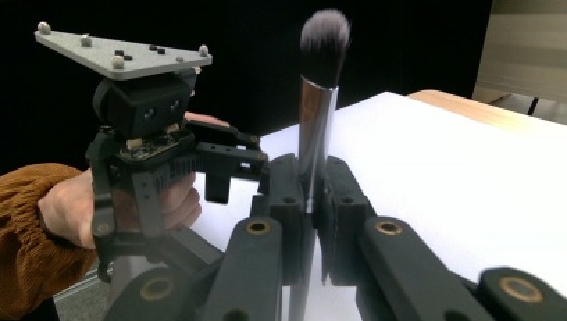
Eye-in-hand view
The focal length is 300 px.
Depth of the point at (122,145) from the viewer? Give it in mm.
Looks like 186 millimeters.
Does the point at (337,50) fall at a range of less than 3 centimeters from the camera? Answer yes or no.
no
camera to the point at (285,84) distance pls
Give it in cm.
About 83.4 centimeters from the camera.
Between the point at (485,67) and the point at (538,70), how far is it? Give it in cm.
Looks like 22.2 centimeters.
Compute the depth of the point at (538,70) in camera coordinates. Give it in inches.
Close to 49.5 inches.
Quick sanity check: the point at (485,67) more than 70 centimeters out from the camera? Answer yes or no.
yes
